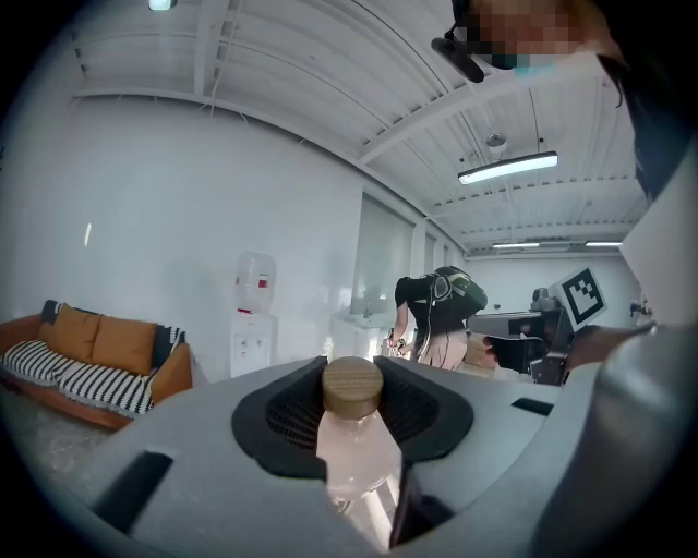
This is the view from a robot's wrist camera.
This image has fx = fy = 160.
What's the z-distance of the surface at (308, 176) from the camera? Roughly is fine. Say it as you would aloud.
One hundred sixty-nine centimetres.

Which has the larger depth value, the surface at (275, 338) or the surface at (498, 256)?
The surface at (498, 256).

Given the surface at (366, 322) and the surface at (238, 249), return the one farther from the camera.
The surface at (366, 322).

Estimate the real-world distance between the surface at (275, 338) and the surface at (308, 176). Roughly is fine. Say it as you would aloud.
One hundred eighty centimetres.

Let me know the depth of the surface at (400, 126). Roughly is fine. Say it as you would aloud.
One hundred thirty-three centimetres.

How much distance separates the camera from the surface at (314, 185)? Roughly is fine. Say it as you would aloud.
One hundred seventy-four centimetres.

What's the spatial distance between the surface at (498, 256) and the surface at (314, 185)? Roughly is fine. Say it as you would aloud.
Five hundred fifty-nine centimetres.

